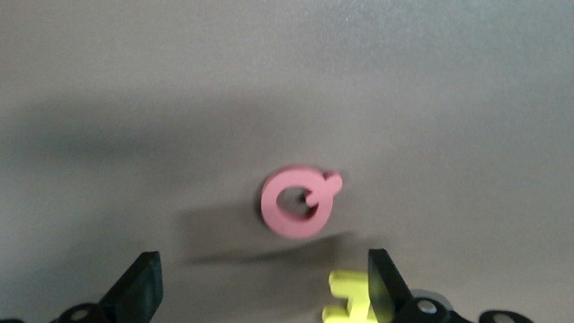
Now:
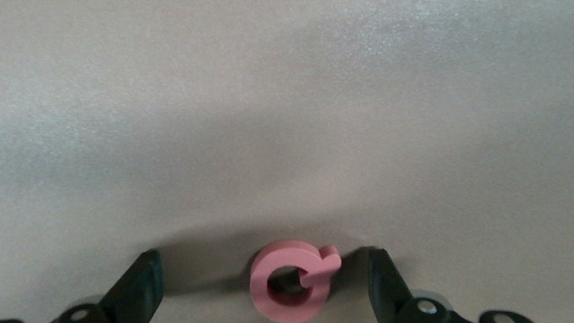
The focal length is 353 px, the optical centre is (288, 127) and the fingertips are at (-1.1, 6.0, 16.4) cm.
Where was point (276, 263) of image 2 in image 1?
[283, 184]
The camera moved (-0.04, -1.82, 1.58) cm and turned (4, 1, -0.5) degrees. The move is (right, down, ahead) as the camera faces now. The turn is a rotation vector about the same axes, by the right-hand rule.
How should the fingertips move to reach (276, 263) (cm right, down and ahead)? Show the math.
In image 1: (283, 184)
Lens distortion: small
Without the rotation = (283, 184) rotated by (-4, -1, 0.5) degrees = (276, 210)
Shift in y = 210 − 263 = -53 px
Pixels from centre = 210 − 127 = 83 px
Depth = (focal length × move down − pixels from centre × move ahead) ÷ shift = (353 × (-1.82) − 83 × 1.58) ÷ (-53) = (-642.46 − 131.14) ÷ (-53) = -773.6 ÷ (-53) = 14.6 cm
Right of the camera = (x − centre x) × depth ÷ focal length = (276 − 288) × 14.6 ÷ 353 = -0.5 cm
Down from the camera = (y − centre y) × depth ÷ focal length = (263 − 127) × 14.6 ÷ 353 = 5.6 cm
From the fingertips = (right, down, depth) − fingertips = (-0.5, 5.6, 14.6) − (-1.1, 6.0, 16.4) = (0.6, -0.4, -1.8) cm
Between the fingers? yes
